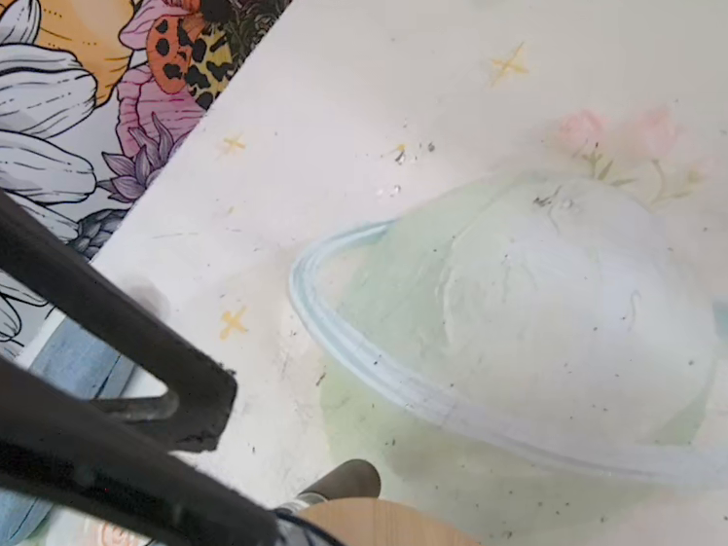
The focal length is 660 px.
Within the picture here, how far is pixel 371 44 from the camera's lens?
0.463 meters

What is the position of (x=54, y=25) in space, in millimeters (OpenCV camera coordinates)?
(-213, -156, 490)

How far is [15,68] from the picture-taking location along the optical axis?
484mm

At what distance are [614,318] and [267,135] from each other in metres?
0.273

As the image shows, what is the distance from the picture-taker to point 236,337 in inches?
15.88

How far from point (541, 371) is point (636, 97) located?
0.148 meters

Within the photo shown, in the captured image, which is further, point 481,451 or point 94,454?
point 481,451

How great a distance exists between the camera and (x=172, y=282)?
17.74 inches

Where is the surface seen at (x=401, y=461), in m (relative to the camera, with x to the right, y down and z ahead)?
(0.019, 0.089, 0.316)

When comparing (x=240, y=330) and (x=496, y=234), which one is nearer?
(x=496, y=234)

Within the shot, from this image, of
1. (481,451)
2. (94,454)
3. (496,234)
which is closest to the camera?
(94,454)

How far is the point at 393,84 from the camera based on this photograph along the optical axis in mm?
436

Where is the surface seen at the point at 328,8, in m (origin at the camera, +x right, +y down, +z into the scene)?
(-0.024, -0.174, 0.502)

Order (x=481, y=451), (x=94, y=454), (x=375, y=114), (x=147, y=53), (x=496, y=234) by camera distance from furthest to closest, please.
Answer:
(x=147, y=53) → (x=375, y=114) → (x=496, y=234) → (x=481, y=451) → (x=94, y=454)

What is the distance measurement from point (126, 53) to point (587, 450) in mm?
436

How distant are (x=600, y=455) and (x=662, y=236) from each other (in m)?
0.103

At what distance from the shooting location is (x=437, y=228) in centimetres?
37.0

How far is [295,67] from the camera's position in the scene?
49.0 centimetres

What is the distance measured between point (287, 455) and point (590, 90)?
0.247m

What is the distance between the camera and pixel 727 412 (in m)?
0.259

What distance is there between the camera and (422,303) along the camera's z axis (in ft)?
1.157

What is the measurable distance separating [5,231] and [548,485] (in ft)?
0.758

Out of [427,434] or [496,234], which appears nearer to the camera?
[427,434]
